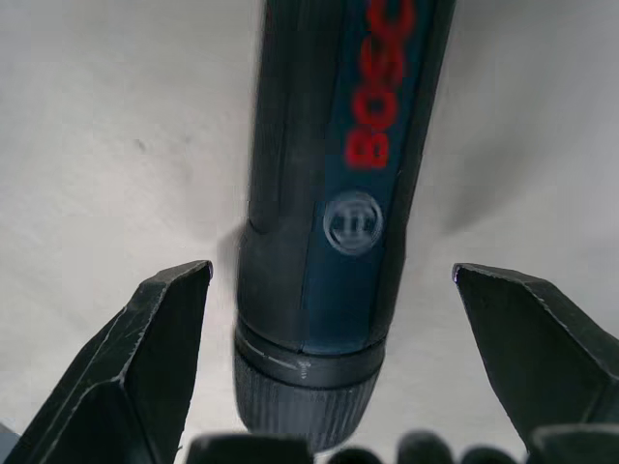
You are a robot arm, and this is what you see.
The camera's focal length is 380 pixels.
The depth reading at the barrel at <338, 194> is 7.1cm.
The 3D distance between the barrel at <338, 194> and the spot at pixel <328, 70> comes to 2.2cm.
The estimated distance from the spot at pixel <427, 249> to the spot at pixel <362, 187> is 4.2cm.
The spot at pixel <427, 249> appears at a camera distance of 10.5cm.
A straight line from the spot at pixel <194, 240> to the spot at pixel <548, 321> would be 8.6cm long.
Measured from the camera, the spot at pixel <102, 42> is 8.7cm away.
